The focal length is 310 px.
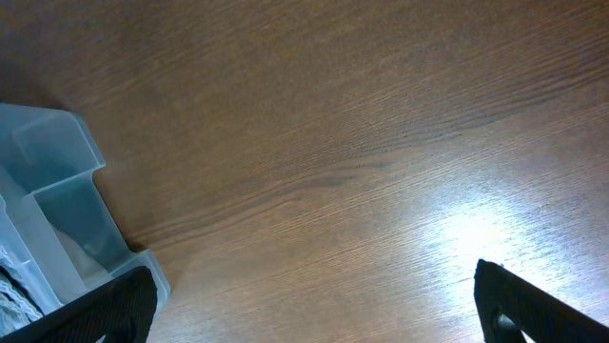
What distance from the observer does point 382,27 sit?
0.951 ft

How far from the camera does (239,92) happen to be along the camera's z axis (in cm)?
30.9

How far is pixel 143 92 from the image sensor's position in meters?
0.315

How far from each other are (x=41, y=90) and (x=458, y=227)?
1.506 feet

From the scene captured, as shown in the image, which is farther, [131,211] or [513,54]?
[131,211]

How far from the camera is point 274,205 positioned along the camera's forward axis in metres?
0.329

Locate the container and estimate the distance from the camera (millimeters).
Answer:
[57,206], 279 millimeters

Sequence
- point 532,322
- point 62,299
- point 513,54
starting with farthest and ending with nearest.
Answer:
point 513,54
point 62,299
point 532,322

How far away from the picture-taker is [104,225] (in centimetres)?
32.6

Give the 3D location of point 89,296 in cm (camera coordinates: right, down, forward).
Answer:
(-5.0, 3.0, 7.2)

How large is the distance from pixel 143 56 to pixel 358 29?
0.214 metres

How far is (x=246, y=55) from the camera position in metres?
0.302

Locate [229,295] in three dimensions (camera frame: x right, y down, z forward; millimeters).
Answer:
(-82, 144, 352)

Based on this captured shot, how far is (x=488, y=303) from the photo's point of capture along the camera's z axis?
8.7cm

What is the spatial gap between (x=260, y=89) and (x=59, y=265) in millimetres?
221

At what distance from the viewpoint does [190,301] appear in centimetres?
35.7

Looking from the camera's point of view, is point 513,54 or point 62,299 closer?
point 62,299

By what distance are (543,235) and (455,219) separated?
9.3 cm
